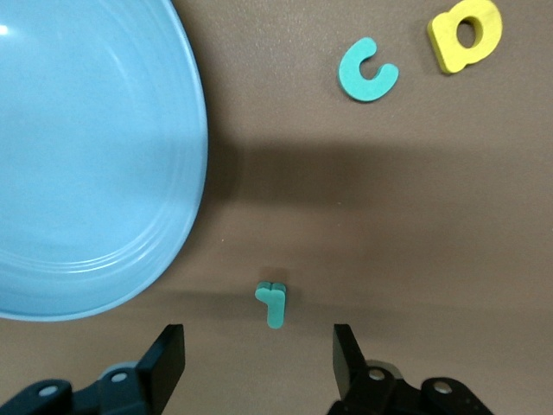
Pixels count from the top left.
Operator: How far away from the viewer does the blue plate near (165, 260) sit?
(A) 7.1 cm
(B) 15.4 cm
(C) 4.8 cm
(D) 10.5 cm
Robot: B
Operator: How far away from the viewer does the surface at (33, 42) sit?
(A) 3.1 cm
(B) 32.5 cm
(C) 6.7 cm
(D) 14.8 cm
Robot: D
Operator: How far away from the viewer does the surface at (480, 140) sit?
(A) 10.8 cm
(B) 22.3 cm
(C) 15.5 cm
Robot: C
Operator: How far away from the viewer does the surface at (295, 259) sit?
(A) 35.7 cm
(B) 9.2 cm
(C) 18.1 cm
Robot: C
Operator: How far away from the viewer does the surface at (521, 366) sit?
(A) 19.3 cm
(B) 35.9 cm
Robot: A
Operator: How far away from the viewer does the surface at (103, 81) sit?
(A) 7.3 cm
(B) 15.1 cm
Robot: B
